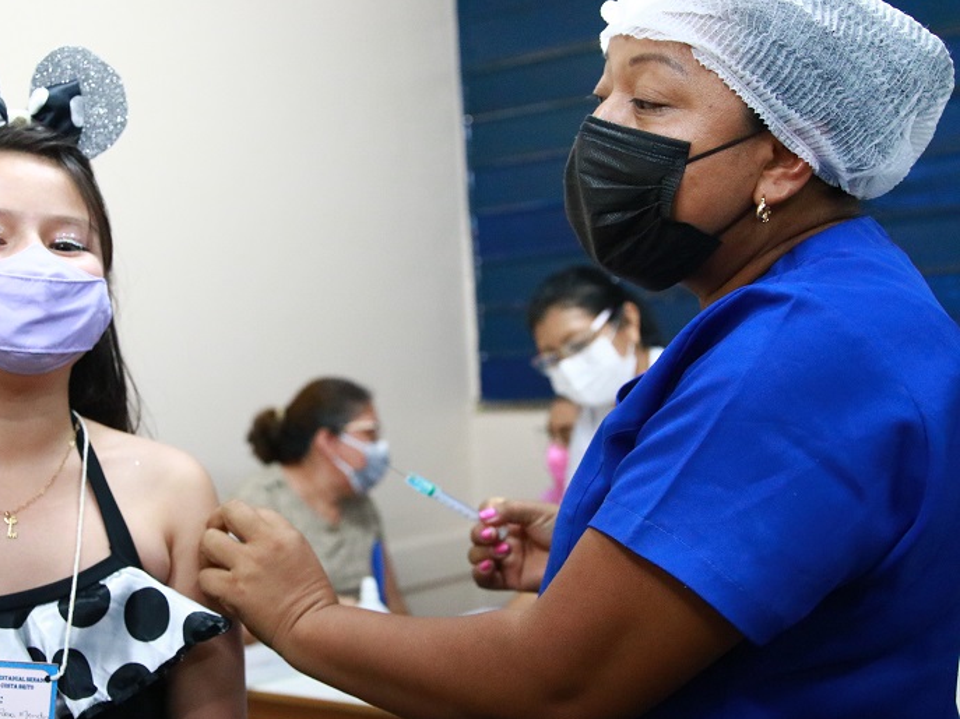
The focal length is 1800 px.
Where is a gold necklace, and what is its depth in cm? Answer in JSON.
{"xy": [6, 513], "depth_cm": 135.7}
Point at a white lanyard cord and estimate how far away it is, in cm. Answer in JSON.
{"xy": [74, 554], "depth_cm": 134.6}
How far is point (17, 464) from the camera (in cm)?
138.1
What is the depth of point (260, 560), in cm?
126.8
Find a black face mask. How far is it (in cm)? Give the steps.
Pixel: (635, 203)
Edge pixels: (588, 116), (675, 282)
Apparent size = sqrt((675 - 588)^2 + (282 - 116)^2) = 187 px
Physical size ≈ 12.8 cm
Depth = focal length * physical size / apparent size = 1800 * 12.8 / 187 = 123.2 cm
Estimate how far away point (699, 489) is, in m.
1.082
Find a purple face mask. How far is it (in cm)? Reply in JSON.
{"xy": [21, 310], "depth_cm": 132.6}
